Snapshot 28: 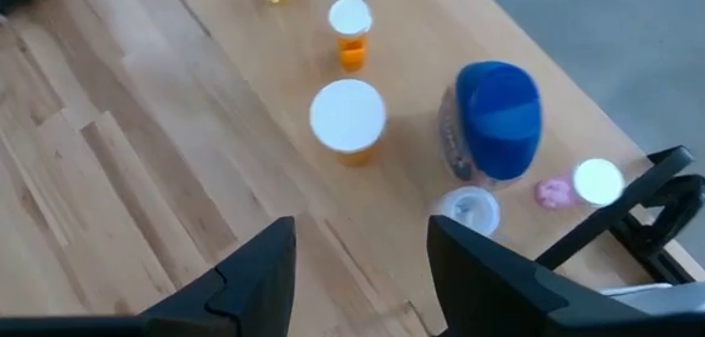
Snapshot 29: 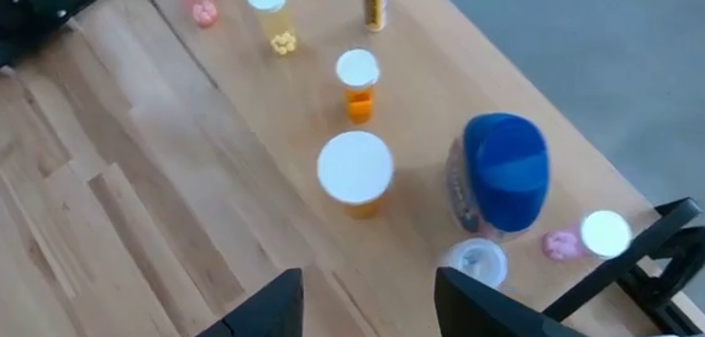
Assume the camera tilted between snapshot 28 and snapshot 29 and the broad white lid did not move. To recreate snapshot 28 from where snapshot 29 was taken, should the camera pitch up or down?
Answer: down
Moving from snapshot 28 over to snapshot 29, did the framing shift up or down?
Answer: up
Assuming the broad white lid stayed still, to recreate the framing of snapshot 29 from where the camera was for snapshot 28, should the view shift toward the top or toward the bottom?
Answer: toward the top
